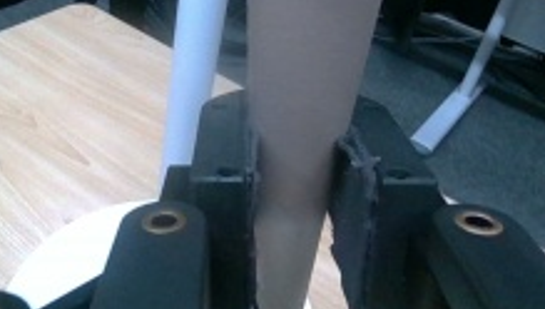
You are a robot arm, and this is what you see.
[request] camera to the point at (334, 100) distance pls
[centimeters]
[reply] 8.2
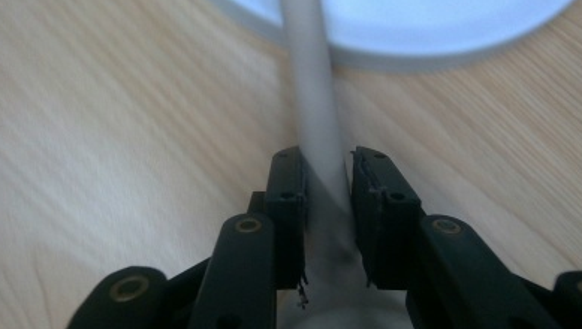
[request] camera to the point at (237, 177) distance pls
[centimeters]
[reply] 11.4
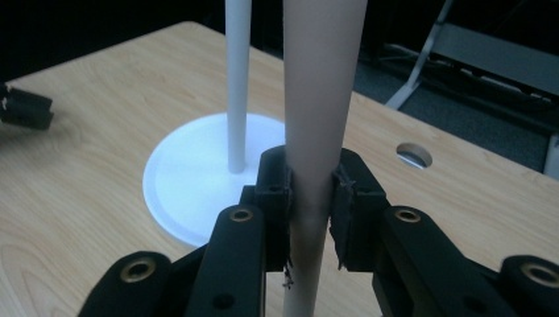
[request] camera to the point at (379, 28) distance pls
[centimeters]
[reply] 171.5
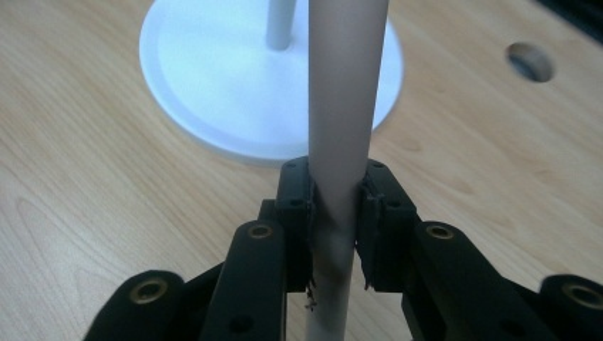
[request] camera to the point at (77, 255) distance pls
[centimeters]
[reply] 18.1
